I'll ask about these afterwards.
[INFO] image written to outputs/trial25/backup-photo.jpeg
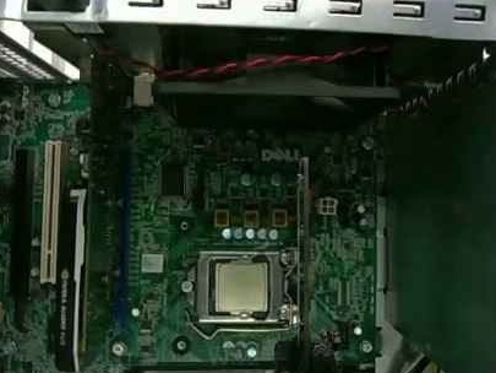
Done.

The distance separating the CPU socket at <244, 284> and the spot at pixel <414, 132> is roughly 0.139 metres.
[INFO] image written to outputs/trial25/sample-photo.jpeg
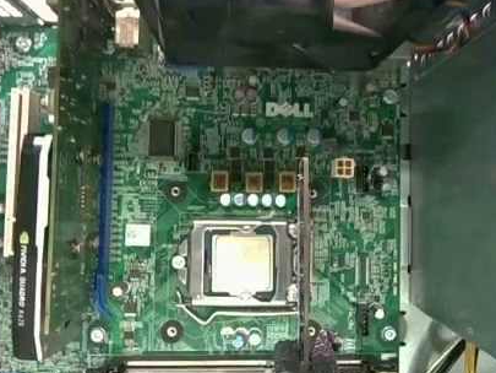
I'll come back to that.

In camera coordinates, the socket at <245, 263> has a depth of 0.262 metres.
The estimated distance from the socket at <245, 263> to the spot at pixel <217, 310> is 0.030 metres.
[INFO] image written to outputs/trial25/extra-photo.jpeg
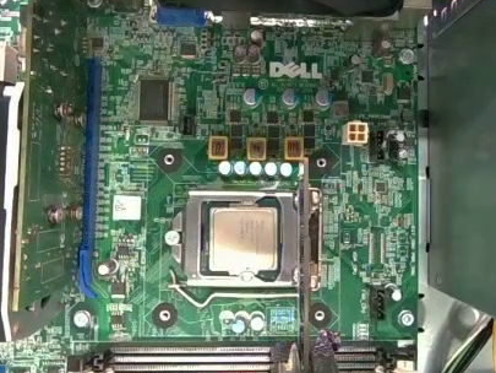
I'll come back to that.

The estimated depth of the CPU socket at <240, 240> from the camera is 0.234 metres.
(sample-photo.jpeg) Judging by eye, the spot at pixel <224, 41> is 0.191 metres from the camera.
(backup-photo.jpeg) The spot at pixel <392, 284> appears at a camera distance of 0.310 metres.
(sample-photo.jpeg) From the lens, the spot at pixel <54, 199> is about 0.196 metres away.
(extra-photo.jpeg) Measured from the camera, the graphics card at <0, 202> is 0.168 metres away.
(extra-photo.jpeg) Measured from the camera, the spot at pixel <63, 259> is 0.204 metres away.
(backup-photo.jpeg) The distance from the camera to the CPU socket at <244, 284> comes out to 0.309 metres.
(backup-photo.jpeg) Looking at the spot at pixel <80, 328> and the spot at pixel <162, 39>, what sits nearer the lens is the spot at pixel <162, 39>.
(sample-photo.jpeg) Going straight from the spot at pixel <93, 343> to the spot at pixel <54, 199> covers 0.104 metres.
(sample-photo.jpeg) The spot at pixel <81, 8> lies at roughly 0.218 metres from the camera.
